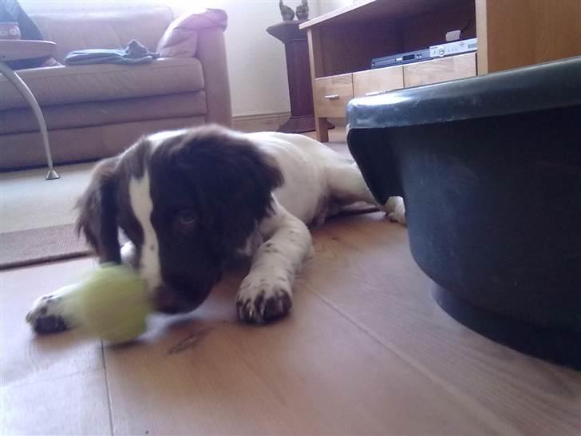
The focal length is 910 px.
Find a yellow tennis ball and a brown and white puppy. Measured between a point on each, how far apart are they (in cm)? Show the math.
Yellow tennis ball: at (114, 303), depth: about 79.5 cm
Brown and white puppy: at (211, 216), depth: about 86.9 cm
Difference across the image: about 11.0 cm
Depth difference = 86.9 - 79.5 = 7.4 cm
Distance = sqrt(difference across the image^2 + depth difference^2) = sqrt(11.0^2 + 7.4^2) = 13.3 cm
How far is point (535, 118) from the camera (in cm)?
64.5
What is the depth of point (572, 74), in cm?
61.1
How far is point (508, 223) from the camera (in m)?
0.684
